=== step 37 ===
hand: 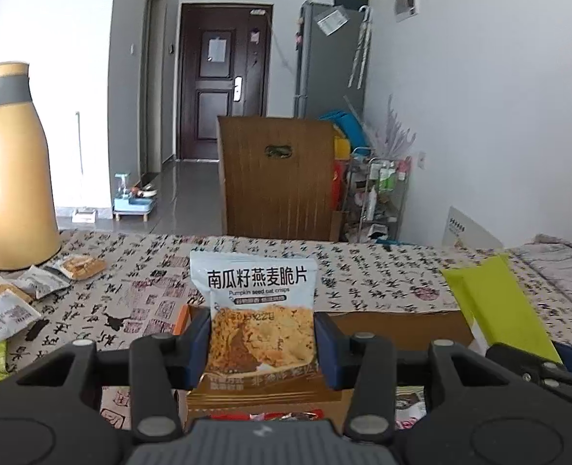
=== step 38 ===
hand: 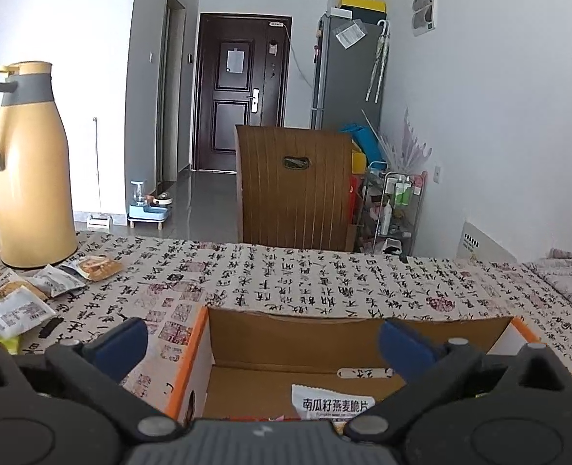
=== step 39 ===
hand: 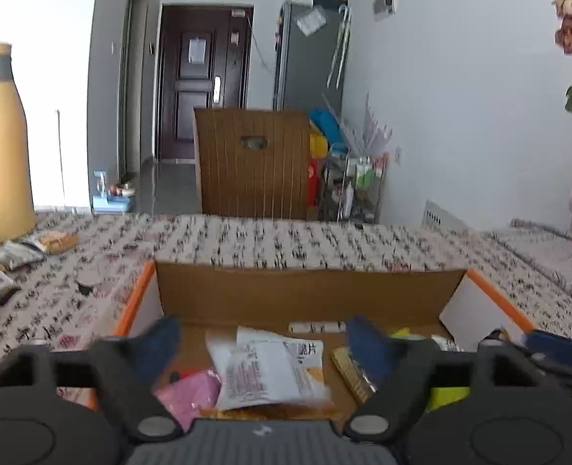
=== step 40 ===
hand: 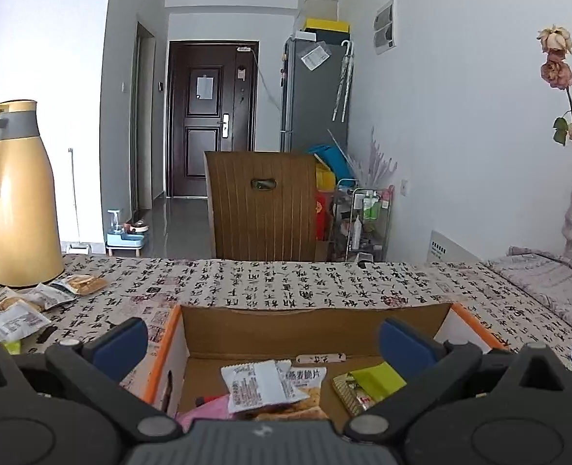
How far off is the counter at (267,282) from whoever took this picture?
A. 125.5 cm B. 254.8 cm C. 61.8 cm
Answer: C
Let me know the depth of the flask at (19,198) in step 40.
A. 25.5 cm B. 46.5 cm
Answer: B
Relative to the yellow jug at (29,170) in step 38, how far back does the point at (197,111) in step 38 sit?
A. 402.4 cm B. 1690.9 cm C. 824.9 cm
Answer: A
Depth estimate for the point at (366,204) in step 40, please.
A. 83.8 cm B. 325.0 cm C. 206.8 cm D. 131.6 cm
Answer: C
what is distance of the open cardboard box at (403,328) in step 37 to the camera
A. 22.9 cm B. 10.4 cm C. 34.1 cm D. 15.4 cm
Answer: C
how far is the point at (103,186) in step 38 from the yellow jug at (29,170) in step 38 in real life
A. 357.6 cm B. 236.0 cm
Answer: B
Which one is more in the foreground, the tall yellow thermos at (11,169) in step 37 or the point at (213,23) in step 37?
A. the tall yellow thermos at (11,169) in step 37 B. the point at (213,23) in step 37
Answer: A
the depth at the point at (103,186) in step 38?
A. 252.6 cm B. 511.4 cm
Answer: A
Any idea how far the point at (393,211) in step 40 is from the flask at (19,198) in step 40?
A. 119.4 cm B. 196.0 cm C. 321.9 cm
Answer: B
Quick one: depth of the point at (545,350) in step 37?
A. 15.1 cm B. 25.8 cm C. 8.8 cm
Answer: A
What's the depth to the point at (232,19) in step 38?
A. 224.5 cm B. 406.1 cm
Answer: B
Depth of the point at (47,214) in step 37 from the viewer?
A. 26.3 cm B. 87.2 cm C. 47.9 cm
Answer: C
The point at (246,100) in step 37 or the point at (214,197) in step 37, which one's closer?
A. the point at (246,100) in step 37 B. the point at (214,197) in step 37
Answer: B
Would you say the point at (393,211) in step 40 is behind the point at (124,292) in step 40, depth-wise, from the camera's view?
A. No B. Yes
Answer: B
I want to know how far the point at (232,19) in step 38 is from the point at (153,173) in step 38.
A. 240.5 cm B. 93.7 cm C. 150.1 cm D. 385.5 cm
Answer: A
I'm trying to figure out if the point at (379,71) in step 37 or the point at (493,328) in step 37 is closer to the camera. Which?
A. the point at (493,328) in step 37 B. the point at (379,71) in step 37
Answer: A
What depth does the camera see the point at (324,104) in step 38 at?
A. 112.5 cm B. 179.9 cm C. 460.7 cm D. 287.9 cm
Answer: D
